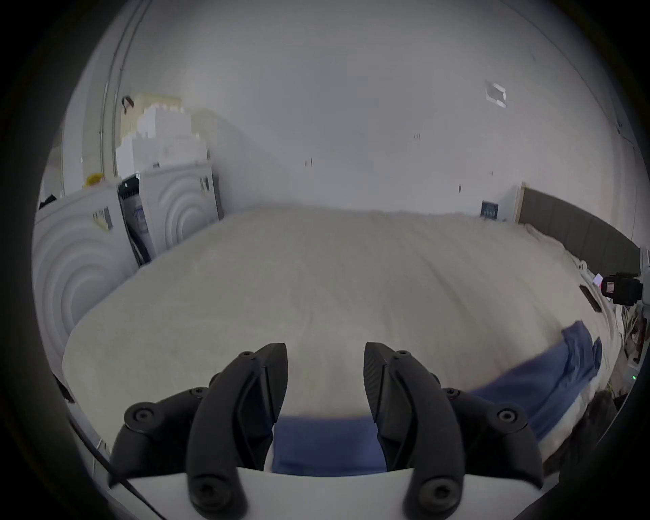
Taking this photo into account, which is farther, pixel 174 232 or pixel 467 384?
pixel 174 232

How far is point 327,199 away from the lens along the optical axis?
1121 millimetres

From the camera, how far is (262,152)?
3.294 feet

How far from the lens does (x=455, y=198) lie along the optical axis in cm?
104.1

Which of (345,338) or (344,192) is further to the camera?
(344,192)

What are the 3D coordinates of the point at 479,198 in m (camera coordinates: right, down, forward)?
(1.072, -0.436, 1.012)

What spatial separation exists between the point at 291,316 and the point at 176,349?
0.701 ft

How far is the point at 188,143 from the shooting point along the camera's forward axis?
75.1cm

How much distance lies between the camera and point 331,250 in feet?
1.78

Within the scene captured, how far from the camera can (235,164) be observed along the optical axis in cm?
103.6

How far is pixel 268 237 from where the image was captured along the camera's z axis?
0.63 m

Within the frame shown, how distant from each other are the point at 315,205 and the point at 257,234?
1.862ft

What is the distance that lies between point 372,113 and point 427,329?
1.11 meters

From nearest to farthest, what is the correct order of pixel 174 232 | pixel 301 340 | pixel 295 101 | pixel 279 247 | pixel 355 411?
pixel 355 411 → pixel 301 340 → pixel 279 247 → pixel 174 232 → pixel 295 101

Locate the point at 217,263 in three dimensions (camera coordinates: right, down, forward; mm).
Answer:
(-298, 9, 476)

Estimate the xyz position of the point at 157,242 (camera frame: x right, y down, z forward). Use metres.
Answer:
(-0.695, -0.077, 0.595)

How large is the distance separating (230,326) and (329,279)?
227 millimetres

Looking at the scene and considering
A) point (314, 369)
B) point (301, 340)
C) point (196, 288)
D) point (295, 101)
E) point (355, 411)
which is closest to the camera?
point (355, 411)

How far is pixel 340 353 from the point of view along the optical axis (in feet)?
0.85

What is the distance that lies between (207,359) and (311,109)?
119.7cm

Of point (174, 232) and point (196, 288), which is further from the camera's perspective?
point (174, 232)

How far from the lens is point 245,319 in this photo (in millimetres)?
313

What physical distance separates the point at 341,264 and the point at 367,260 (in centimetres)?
7.3
